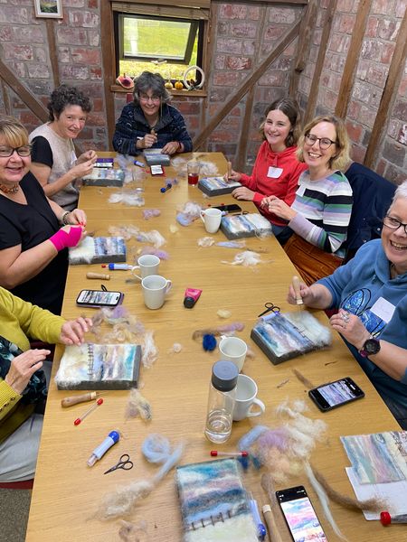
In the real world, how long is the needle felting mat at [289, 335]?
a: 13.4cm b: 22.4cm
b: 22.4cm
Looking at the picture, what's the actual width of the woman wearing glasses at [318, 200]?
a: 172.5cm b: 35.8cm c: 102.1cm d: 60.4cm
b: 35.8cm
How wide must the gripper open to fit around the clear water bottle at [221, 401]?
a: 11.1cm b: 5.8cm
b: 5.8cm
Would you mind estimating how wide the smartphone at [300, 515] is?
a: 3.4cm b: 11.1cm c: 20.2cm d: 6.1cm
d: 6.1cm
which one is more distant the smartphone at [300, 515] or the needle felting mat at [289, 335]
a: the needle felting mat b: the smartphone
a: the needle felting mat
